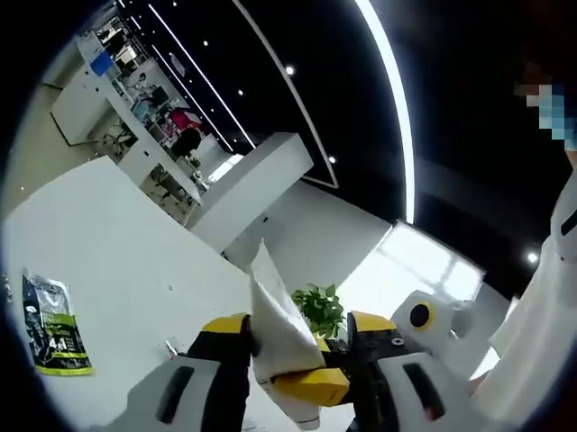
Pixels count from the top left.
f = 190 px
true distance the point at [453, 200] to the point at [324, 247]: 2.1 m
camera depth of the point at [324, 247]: 3.0 m
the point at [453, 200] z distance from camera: 1.8 m
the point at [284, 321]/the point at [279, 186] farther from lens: the point at [279, 186]
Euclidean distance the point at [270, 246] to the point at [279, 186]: 1.1 m
